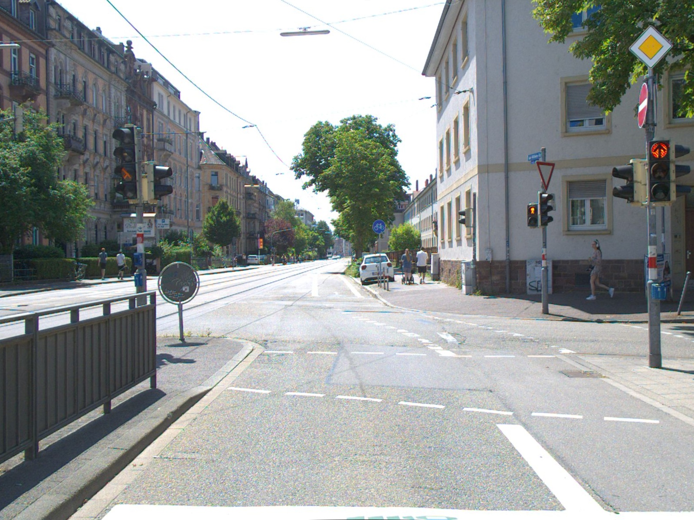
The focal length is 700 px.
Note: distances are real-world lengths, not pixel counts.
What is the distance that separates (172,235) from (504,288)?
5274 centimetres

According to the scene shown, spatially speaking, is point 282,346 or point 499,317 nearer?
point 282,346

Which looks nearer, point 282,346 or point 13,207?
point 282,346

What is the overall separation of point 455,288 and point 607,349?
1544 cm

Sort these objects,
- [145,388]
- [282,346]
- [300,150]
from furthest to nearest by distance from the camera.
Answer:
[300,150] → [282,346] → [145,388]

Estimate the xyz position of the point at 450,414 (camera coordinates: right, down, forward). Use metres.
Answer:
(1.02, 1.46, 6.94)

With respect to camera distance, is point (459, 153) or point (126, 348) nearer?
point (126, 348)

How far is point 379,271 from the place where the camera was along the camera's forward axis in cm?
3514

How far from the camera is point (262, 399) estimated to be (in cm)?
759

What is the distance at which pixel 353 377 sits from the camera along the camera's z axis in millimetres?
8955

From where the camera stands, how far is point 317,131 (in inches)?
2453

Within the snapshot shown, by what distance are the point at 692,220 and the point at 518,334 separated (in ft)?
36.0

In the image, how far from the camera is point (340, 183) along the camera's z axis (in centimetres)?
5235

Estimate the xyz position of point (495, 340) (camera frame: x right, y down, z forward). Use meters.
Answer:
(2.72, 1.41, 12.79)

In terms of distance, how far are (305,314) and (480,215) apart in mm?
8108

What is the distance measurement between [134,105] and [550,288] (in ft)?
188

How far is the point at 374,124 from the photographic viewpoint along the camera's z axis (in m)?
63.4

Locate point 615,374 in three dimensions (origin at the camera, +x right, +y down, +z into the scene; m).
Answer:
(3.57, 1.45, 9.25)

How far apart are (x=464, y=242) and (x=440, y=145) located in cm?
868

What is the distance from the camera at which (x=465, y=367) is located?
975cm

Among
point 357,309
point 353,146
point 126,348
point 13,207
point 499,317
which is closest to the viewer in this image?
point 126,348

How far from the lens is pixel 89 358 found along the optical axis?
5.83 metres

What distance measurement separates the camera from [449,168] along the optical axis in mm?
30213
